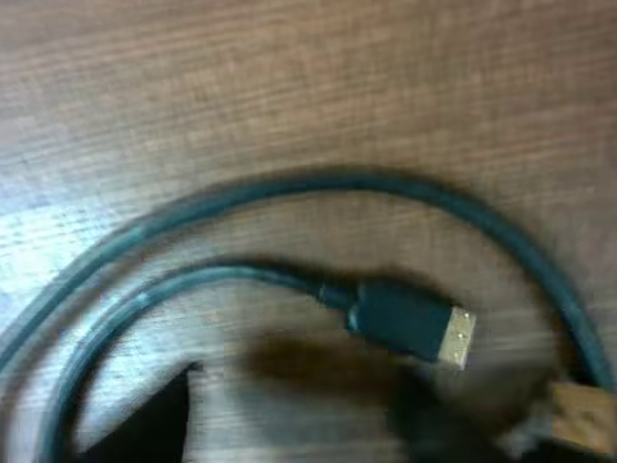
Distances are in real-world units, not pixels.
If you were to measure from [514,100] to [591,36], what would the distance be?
22mm

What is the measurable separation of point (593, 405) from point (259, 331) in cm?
7.8

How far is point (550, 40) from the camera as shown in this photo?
9.8cm

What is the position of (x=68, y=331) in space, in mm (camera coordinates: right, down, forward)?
(-66, 28, 114)

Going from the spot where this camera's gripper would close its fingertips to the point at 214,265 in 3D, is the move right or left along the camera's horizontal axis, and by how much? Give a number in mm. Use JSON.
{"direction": "left", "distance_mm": 23}

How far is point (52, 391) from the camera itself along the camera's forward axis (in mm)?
114

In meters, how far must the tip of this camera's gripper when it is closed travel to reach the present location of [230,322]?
0.025

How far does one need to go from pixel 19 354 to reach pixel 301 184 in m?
0.093

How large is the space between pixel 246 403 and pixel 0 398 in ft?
0.239

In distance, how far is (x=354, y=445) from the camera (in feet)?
0.335

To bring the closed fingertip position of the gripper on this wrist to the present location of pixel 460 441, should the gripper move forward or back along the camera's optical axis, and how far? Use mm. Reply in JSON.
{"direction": "back", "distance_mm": 34}

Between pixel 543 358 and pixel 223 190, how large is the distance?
0.285ft

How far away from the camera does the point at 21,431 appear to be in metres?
0.115

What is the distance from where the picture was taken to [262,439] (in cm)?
10.5

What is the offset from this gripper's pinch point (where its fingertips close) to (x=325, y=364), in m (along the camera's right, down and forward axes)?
(0.006, -0.002, 0.009)

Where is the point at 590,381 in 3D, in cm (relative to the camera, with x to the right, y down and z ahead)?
(6.4, 3.4, 9.5)

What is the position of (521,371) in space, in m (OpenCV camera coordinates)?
(0.049, 0.032, 0.097)

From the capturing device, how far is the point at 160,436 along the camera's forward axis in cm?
6.3

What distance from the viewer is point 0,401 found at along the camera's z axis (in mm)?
116

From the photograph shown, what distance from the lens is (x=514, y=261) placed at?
3.85 inches

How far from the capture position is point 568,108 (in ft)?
0.317

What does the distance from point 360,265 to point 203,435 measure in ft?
0.197
